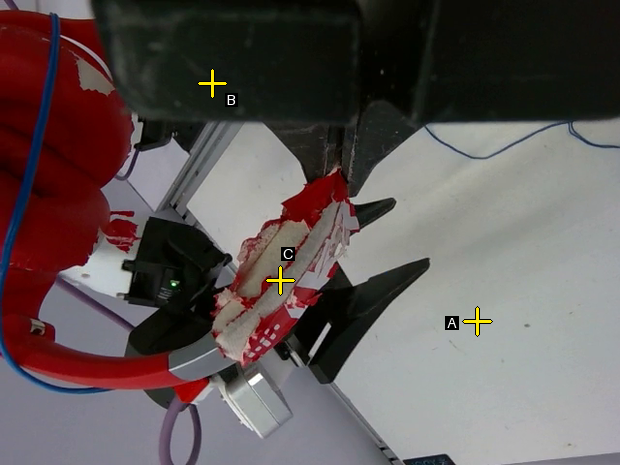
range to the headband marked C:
11 cm
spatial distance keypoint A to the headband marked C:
50 cm
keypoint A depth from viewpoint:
54 cm
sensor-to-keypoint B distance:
3 cm
